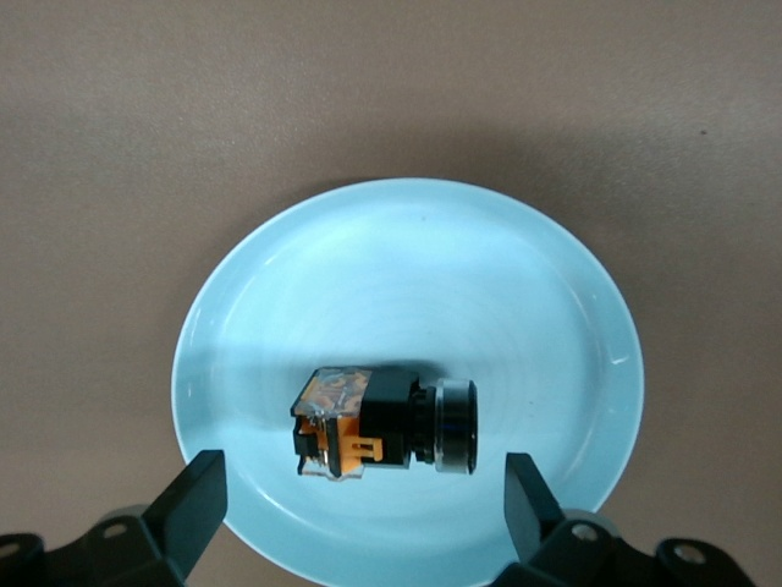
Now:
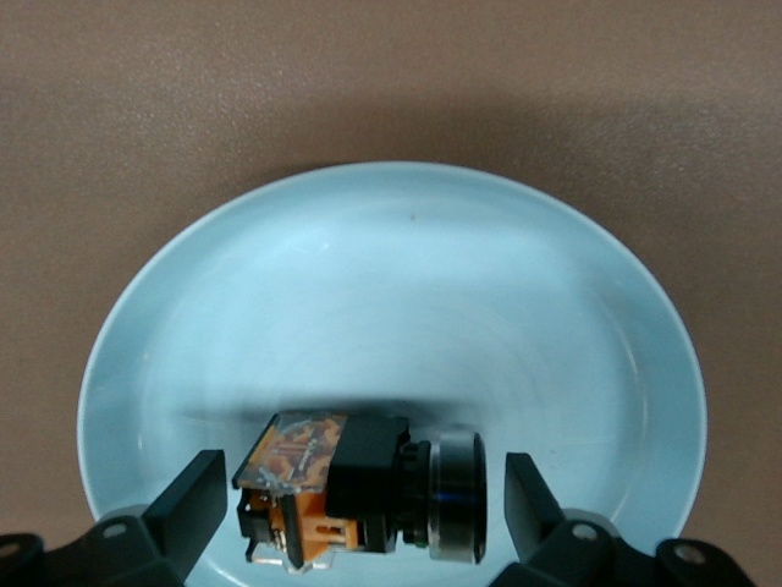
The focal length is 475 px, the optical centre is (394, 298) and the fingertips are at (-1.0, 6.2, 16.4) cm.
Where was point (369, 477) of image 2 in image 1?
[391, 408]
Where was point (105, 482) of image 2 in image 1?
[188, 417]
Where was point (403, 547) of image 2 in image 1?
[416, 463]
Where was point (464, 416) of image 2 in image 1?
[462, 372]
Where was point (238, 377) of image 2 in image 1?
[289, 339]
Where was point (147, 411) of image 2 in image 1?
[219, 365]
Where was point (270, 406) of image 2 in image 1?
[312, 363]
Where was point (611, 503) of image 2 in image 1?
[575, 445]
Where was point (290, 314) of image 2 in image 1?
[330, 291]
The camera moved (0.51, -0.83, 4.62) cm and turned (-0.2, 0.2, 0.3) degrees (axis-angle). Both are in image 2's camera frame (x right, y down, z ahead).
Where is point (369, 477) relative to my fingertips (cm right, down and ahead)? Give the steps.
Match in image 1: (391, 408)
Lens distortion: small
Without the rotation = (391, 408) rotated by (0.2, -0.2, -0.3) degrees = (390, 406)
Parallax in y = 406 - 477 = -71 px
Pixels from centre = 406 - 298 = 108 px
Depth = (focal length * move down - pixels from centre * move ahead) / parallax = (475 * (-0.83) - 108 * 4.62) / (-71) = (-394.25 - 498.96) / (-71) = -893.21 / (-71) = 12.6 cm
Right of the camera = (x - centre x) * depth / focal length = (369 - 394) * 12.6 / 475 = -0.7 cm
Down from the camera = (y - centre y) * depth / focal length = (477 - 298) * 12.6 / 475 = 4.7 cm
Offset = (right, down, depth) - fingertips = (-0.7, 4.7, 12.6) - (-1.0, 6.2, 16.4) = (0.3, -1.5, -3.8) cm
Between the fingers? maybe
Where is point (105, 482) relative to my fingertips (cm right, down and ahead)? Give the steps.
Match in image 1: (188, 417)
Lens distortion: small
Without the rotation = (188, 417) rotated by (0.2, -0.2, -0.3) degrees = (187, 417)
Parallax in x = 187 - 105 = 82 px
Pixels from centre = 187 - 394 = -207 px
Depth = (focal length * move right - pixels from centre * move ahead) / parallax = (475 * 0.51 - (-207) * 4.62) / 82 = (242.25 - (-956.34)) / 82 = 1198.59 / 82 = 14.6 cm
Right of the camera = (x - centre x) * depth / focal length = (105 - 394) * 14.6 / 475 = -8.9 cm
Down from the camera = (y - centre y) * depth / focal length = (482 - 298) * 14.6 / 475 = 5.7 cm
Offset = (right, down, depth) - fingertips = (-8.9, 5.7, 14.6) - (-1.0, 6.2, 16.4) = (-7.9, -0.5, -1.8) cm
Between the fingers? no
